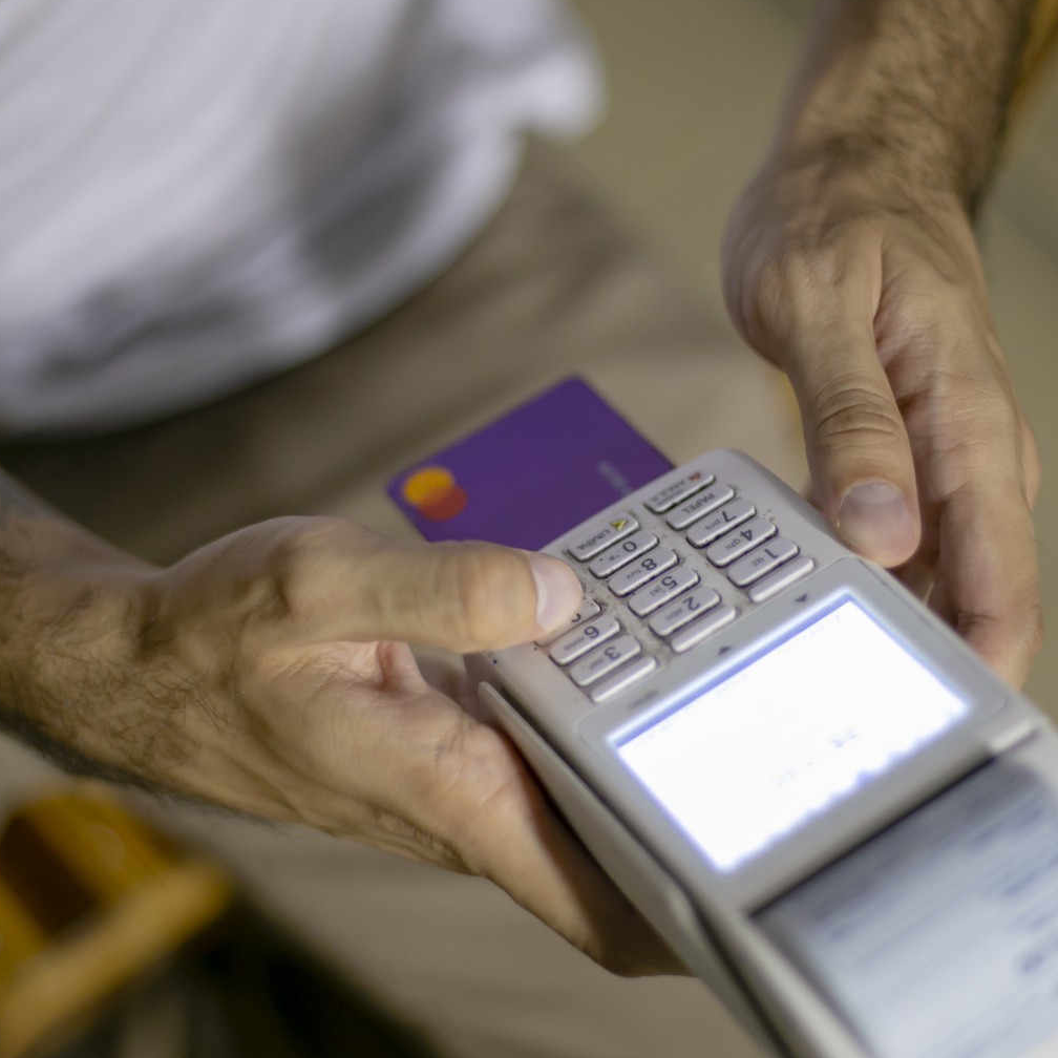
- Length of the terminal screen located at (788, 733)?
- Lengthwise, the terminal screen located at (788, 733) comes in at around 5.9 cm.
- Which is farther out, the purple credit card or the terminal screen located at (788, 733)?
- Between the purple credit card and the terminal screen located at (788, 733), the greater distance from the camera belongs to the purple credit card.
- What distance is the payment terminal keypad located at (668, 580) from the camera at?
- Relative to the camera, the payment terminal keypad located at (668, 580) sits at a depth of 37.1 cm.
